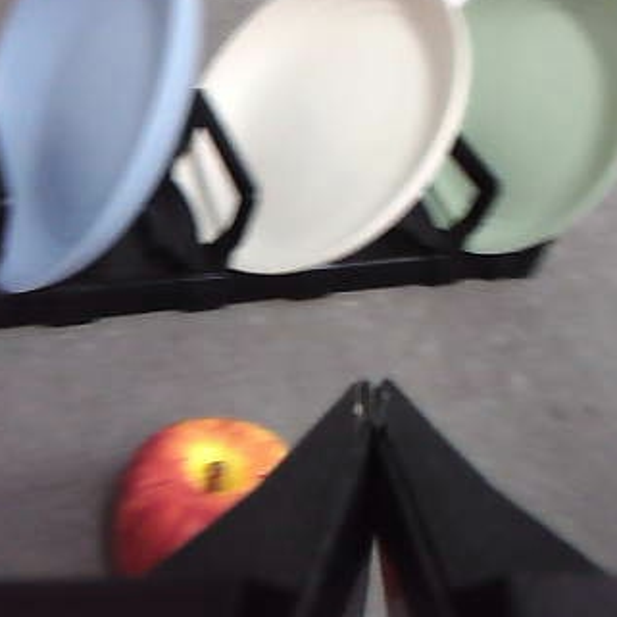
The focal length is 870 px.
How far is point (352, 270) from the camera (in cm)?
53.0
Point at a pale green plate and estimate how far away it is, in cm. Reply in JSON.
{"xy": [564, 89], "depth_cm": 57.9}
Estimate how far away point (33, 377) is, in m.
0.417
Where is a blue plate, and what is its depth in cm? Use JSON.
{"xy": [91, 70], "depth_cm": 46.7}
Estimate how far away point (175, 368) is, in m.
0.450
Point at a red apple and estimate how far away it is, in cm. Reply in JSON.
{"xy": [197, 468], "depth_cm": 33.2}
